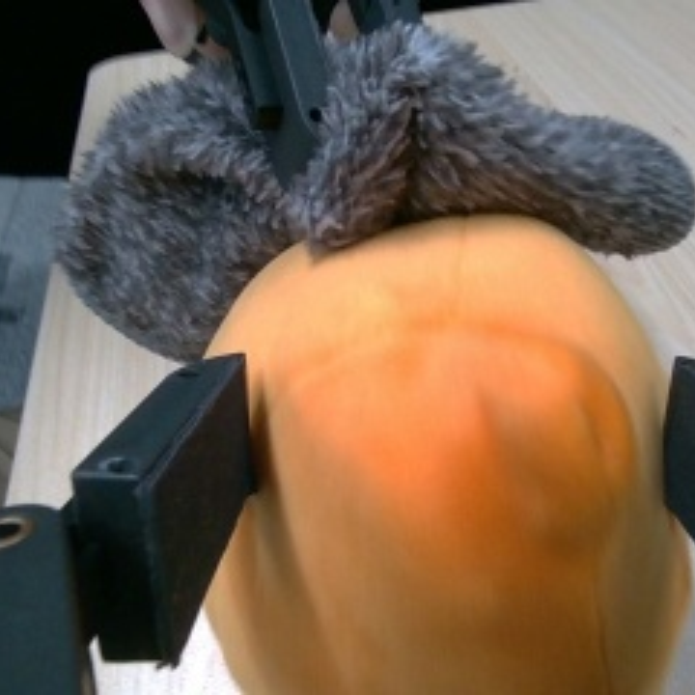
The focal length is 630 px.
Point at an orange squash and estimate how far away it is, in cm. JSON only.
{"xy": [456, 560], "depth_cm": 7.6}
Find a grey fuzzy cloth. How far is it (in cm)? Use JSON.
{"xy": [441, 149], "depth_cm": 11.1}
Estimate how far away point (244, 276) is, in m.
0.143
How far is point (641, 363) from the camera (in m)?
0.099
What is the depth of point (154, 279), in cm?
14.9
